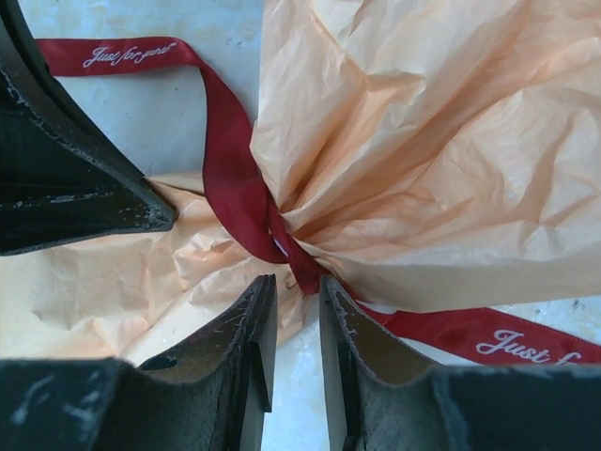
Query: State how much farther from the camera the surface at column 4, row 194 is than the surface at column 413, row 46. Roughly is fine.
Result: The offset in depth of the surface at column 4, row 194 relative to the surface at column 413, row 46 is 24 millimeters.
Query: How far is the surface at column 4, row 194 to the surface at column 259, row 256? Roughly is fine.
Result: In the real scene, the surface at column 4, row 194 and the surface at column 259, row 256 are separated by 98 millimeters, point to point.
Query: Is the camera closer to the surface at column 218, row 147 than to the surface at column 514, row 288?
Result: no
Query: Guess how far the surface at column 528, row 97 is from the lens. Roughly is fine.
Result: The z-distance from the camera to the surface at column 528, row 97 is 134 millimeters.
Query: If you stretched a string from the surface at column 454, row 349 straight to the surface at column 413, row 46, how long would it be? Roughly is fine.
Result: A straight line from the surface at column 454, row 349 to the surface at column 413, row 46 would be 129 millimeters long.
